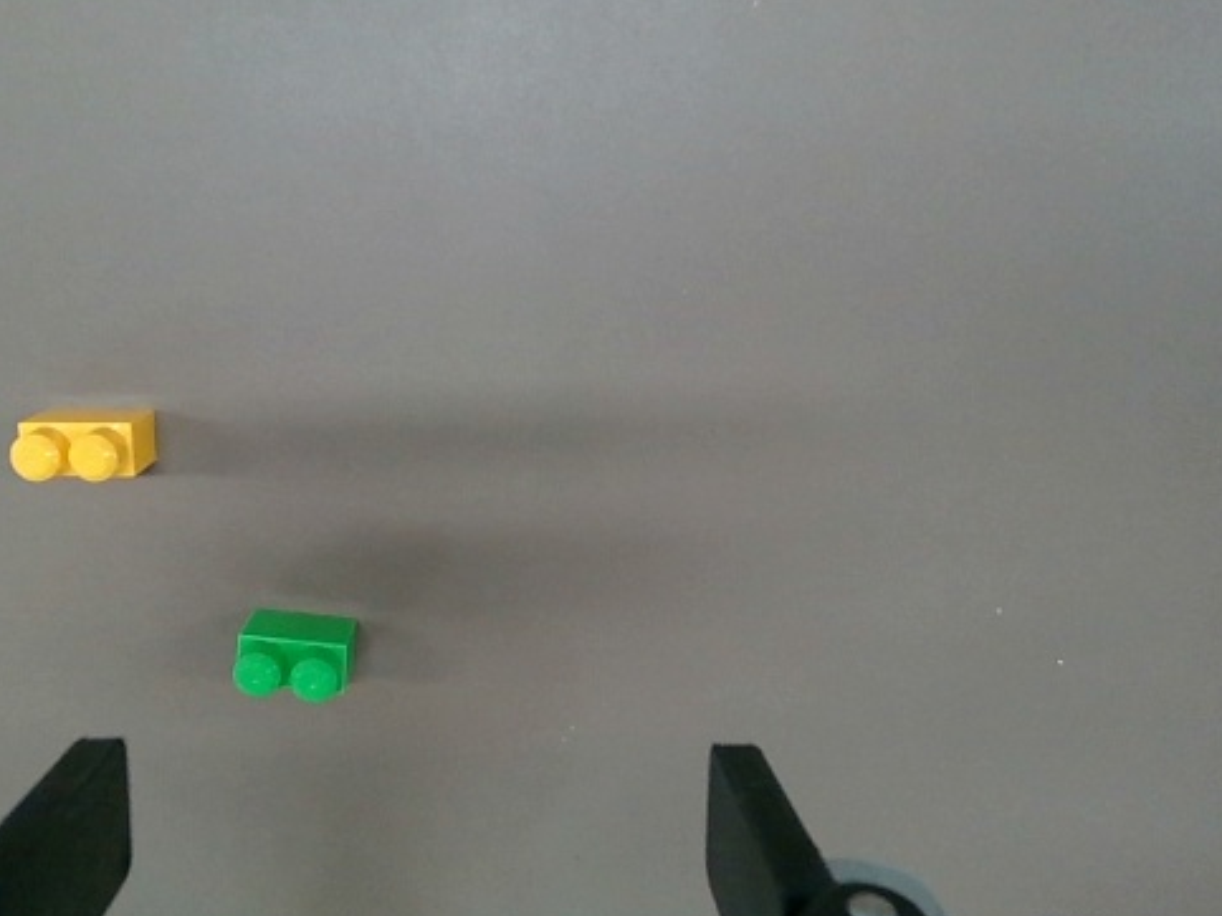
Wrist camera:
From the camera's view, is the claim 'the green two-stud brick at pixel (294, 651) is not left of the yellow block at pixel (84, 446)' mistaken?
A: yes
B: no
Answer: B
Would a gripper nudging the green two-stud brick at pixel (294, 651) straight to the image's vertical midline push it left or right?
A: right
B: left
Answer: A
